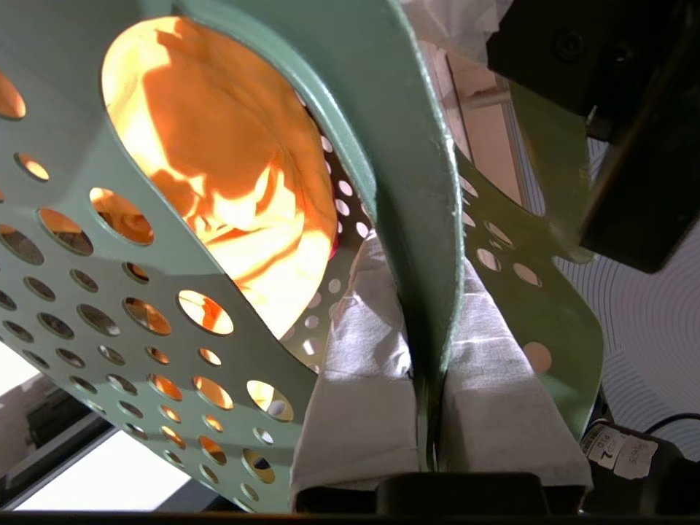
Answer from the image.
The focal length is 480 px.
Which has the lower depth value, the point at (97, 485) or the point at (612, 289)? the point at (97, 485)
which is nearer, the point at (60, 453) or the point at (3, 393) the point at (60, 453)
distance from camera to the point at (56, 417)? around 0.567m
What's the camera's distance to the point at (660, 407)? around 0.936m
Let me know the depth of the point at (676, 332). around 0.865m
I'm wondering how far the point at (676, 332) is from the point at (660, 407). around 0.180m
